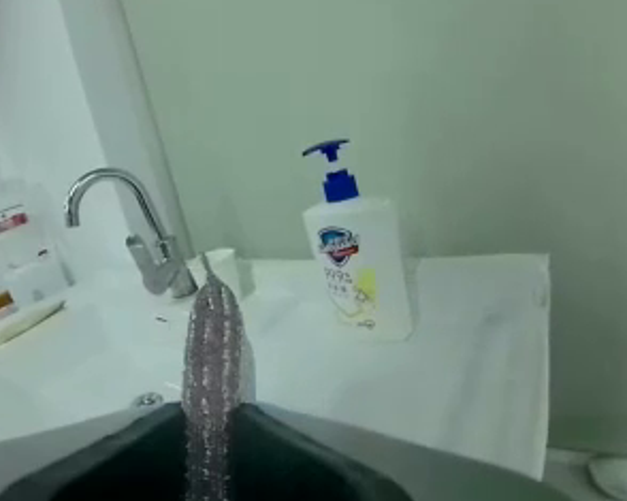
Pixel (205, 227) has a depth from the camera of 76.7 cm.
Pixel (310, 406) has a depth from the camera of 27.3 cm.
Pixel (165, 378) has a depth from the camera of 51.4 cm.
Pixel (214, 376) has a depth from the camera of 9.8 cm.
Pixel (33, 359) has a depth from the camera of 50.2 cm.
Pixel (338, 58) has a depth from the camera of 45.0 cm.
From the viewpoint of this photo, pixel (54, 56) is 62.2 cm away.
